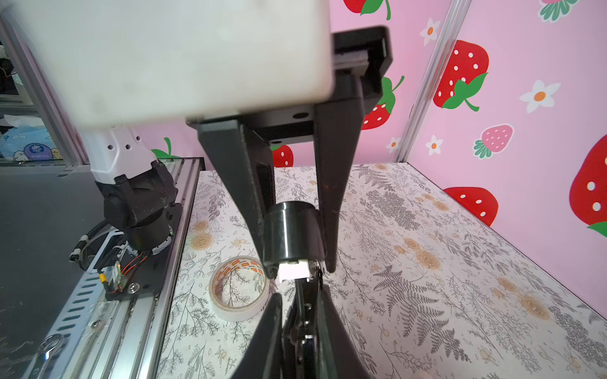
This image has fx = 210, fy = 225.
**Need the farther of the point at <146, 343> and the table at <427, 262> from the camera.**
The table at <427, 262>.

**Work out how far the point at <409, 55> is from the camera's viewpoint. A rough figure will do. Don't use digits.**
Six hundred fifty-two millimetres.

**Depth estimate for the point at <532, 121>, please. A rough figure will do. Don't use digits.**
Four hundred eighty millimetres.

**How much distance separates the camera from the point at <150, 333>? A rough figure will do. Don't use digits.**
Two hundred eighty-eight millimetres.

**The point at <475, 317> and the point at <88, 353>: which is further from the camera?**
The point at <475, 317>.

**how far away is the point at <475, 317> from the table at <427, 262>
A rough figure will do. Don't use digits.**
One hundred three millimetres.

